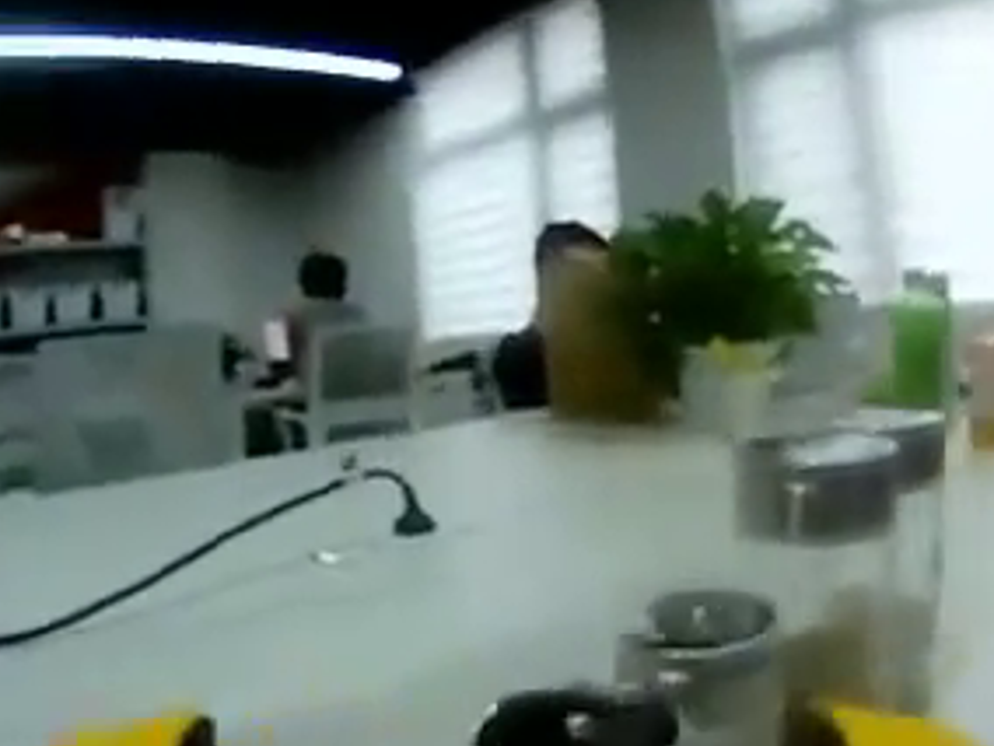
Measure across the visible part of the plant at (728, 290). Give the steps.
True span ≈ 21.5 cm
Endpoints: (694, 210), (751, 341)
Span in the image = sqrt((751 - 694)^2 + (341 - 210)^2) = 143 px
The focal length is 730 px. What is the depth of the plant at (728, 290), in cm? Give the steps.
Depth = focal length * true span / span in the image = 730 * 21.5 / 143 = 109.8 cm
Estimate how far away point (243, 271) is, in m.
5.149
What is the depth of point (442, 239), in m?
4.345
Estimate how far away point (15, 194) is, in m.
3.985
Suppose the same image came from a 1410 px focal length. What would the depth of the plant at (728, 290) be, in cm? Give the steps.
Depth = focal length * true span / span in the image = 1410 * 21.5 / 143 = 212.0 cm
